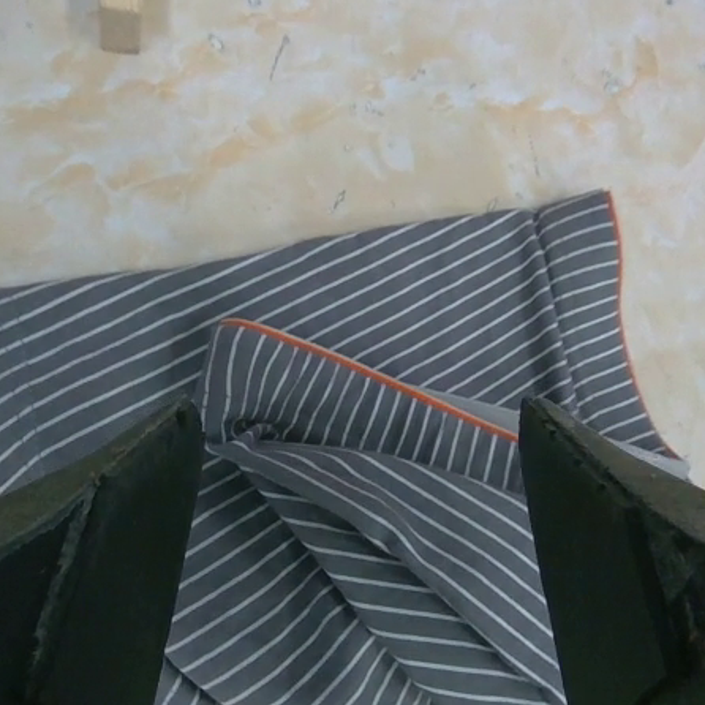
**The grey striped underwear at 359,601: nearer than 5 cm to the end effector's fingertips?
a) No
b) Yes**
a

